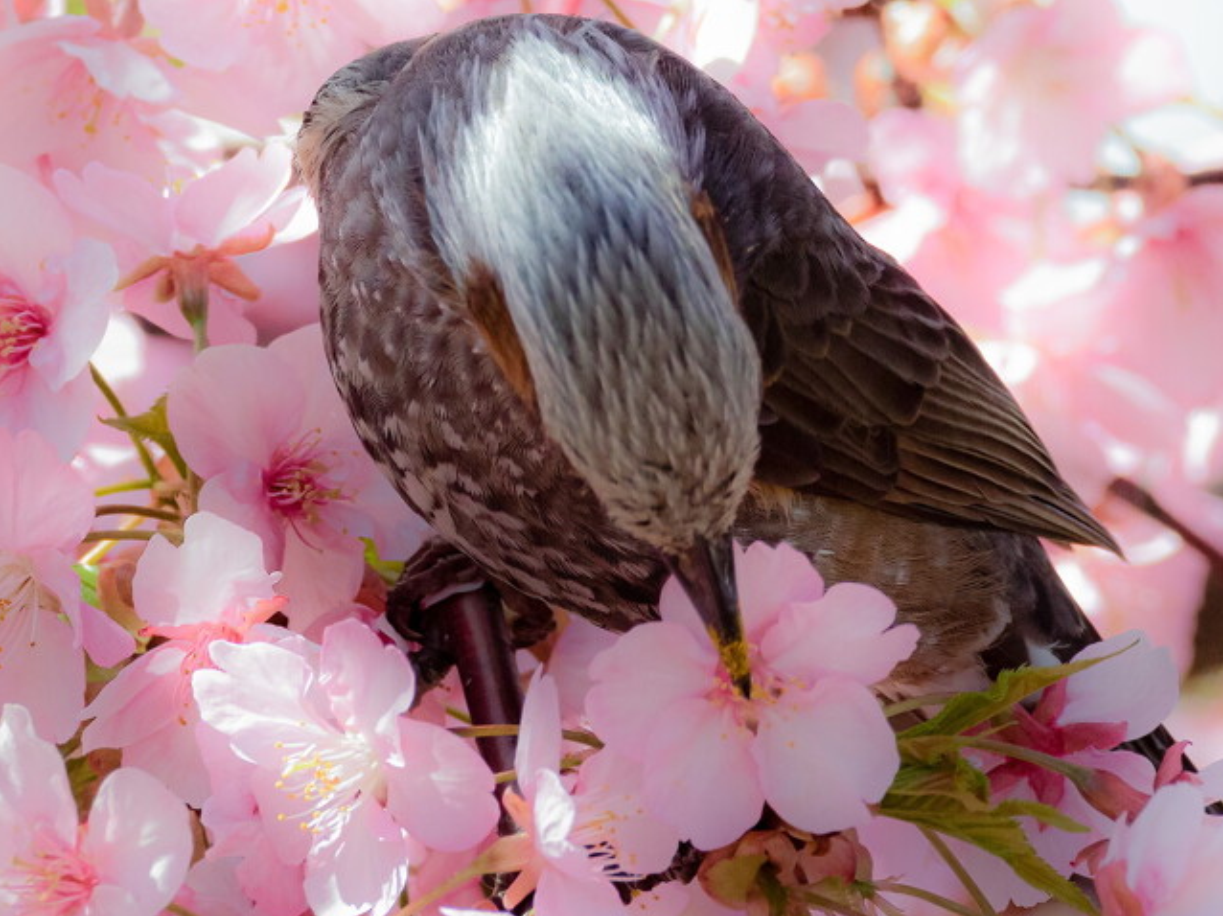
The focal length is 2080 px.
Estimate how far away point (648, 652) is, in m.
0.198
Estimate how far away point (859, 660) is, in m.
0.201
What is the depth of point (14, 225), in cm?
21.6
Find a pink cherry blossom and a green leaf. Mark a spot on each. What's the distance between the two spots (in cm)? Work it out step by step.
Pink cherry blossom: pixel (46, 882), depth ~ 19.7 cm
Green leaf: pixel (988, 840), depth ~ 20.7 cm
Offset across the image ~ 9.0 cm
Depth offset = 20.7 - 19.7 = 1.0 cm
Straight-line distance = sqrt(offset across the image**2 + depth offset**2) = sqrt(9.0**2 + 1.0**2) = 9.1 cm
